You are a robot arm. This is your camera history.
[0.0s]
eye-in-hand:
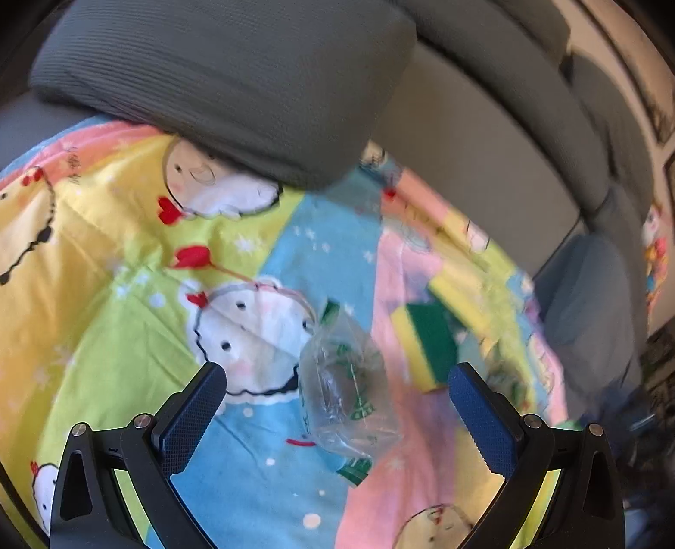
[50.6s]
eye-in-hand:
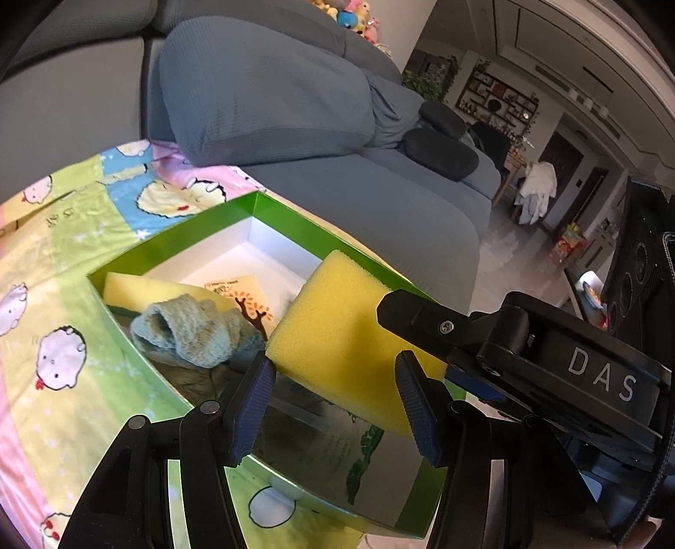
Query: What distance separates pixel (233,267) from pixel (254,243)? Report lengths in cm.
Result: 4.7
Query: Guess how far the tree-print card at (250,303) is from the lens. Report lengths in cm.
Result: 21.9
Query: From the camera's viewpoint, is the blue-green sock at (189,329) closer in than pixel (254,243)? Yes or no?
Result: yes
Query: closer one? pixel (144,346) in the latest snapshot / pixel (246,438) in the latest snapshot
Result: pixel (246,438) in the latest snapshot
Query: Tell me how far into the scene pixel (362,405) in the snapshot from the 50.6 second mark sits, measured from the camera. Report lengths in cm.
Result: 11.0
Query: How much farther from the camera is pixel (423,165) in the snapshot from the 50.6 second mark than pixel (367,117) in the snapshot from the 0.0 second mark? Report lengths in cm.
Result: 84.6
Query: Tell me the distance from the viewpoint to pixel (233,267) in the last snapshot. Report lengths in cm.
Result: 27.5
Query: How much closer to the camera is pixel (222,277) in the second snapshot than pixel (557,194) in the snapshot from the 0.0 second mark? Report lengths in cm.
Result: 20.8
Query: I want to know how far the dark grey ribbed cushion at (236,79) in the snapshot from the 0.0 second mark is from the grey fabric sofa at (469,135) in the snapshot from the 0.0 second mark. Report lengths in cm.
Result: 43.6
